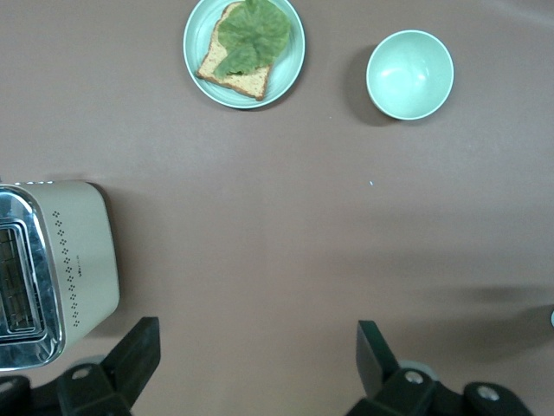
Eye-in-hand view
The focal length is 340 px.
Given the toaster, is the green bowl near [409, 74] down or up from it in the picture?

up

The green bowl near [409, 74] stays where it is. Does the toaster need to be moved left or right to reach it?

right

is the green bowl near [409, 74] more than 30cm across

no

